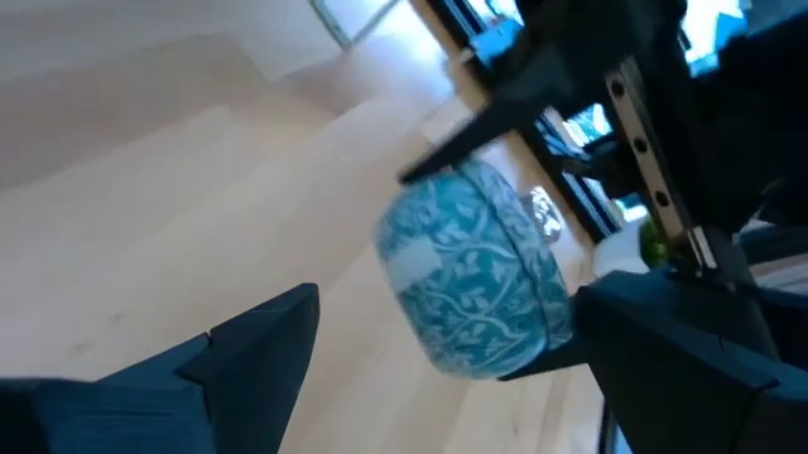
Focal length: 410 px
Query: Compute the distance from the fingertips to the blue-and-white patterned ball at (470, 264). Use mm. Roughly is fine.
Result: 17
